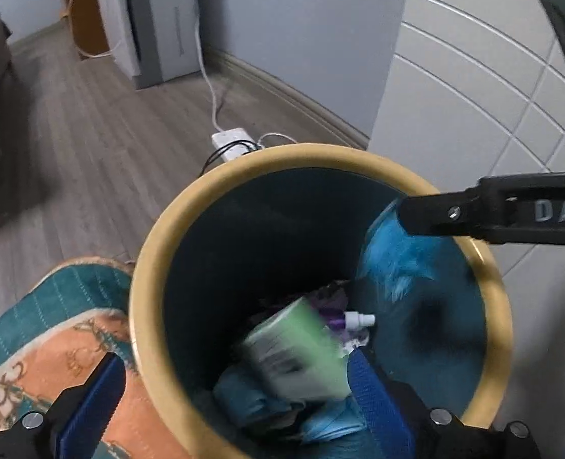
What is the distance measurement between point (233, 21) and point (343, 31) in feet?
1.38

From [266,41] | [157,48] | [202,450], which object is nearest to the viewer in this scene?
[202,450]

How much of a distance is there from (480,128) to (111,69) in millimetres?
1249

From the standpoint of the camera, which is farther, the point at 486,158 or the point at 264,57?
the point at 264,57

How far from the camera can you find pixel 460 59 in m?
0.27

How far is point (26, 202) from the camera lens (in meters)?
0.52

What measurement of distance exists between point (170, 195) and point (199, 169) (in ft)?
0.28

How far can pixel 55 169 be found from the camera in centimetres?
58.4

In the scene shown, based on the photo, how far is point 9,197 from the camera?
0.52m

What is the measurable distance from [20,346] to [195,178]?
1.601 feet

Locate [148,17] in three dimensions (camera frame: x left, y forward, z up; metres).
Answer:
(0.367, 0.721, 0.659)

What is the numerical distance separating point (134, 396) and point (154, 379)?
0.01 meters

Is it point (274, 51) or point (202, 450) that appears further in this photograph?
point (274, 51)

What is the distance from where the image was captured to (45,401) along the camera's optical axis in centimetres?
10.5

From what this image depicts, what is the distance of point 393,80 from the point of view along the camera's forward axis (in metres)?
0.37

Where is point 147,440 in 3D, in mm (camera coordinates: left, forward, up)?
(58, 106, -93)

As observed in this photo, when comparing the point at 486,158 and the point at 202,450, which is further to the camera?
the point at 486,158

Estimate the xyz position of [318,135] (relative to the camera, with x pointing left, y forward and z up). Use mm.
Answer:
(-88, 702, 219)

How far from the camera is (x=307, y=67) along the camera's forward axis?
0.68 metres

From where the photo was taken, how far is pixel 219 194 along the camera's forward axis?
0.20m

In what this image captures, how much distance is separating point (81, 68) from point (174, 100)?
2.382ft

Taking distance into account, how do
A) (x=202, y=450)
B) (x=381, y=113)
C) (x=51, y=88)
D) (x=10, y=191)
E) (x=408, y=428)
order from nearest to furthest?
(x=408, y=428) → (x=202, y=450) → (x=381, y=113) → (x=10, y=191) → (x=51, y=88)

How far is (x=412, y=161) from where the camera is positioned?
40.7cm
